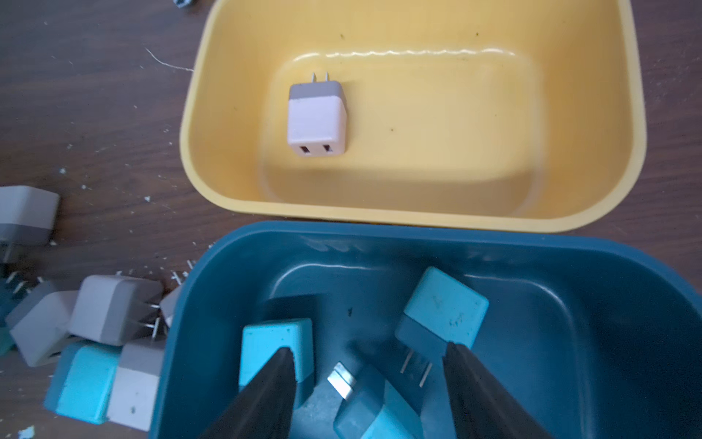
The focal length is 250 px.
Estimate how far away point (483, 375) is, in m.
0.074
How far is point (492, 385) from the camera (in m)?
0.070
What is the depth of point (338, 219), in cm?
13.0
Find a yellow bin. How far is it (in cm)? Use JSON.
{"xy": [380, 216], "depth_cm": 12.7}
